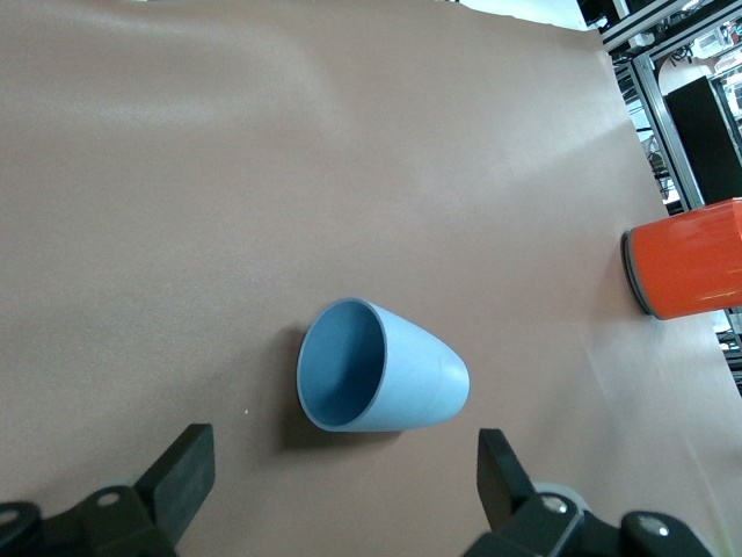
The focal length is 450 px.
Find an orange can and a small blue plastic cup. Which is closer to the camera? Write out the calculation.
Orange can: pixel (681, 258), depth ≈ 71.7 cm
Small blue plastic cup: pixel (359, 370), depth ≈ 30.4 cm
Comparison: 30.4 < 71.7
Closer: small blue plastic cup
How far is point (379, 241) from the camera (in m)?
0.373
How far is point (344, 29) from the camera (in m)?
0.416
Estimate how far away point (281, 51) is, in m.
0.354
